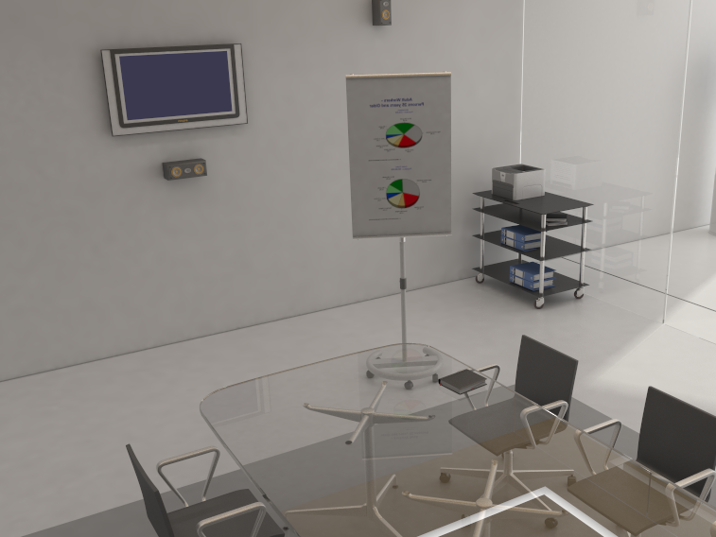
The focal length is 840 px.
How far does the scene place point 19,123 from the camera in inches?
228

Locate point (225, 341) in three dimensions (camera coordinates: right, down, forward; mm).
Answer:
(-1043, 581, 6691)

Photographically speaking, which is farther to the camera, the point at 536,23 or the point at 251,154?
the point at 536,23

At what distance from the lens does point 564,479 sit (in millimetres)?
3241

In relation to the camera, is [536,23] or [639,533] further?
[536,23]

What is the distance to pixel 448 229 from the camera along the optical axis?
5.59 meters

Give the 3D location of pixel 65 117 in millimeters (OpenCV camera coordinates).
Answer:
(-2004, -1035, 5921)

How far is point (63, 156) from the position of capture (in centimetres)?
598

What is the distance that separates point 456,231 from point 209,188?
241cm

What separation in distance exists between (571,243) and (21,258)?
4451mm

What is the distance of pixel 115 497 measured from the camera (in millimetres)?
4611

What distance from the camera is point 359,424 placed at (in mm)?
3763

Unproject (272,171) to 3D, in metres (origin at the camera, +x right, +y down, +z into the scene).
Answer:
(-0.67, -0.77, 6.75)

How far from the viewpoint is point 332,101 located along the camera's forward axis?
6849 millimetres

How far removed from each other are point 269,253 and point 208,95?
1360 mm

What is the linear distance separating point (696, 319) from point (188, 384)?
12.6 ft

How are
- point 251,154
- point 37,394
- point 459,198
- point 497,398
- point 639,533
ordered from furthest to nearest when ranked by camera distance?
1. point 459,198
2. point 251,154
3. point 37,394
4. point 497,398
5. point 639,533

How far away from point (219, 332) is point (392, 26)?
288cm

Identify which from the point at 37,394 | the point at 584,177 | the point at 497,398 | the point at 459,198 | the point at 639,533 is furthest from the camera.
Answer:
the point at 459,198

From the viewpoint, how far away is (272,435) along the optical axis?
370cm

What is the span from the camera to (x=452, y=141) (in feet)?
24.6

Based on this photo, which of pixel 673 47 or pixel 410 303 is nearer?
pixel 673 47

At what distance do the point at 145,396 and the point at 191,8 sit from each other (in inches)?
109
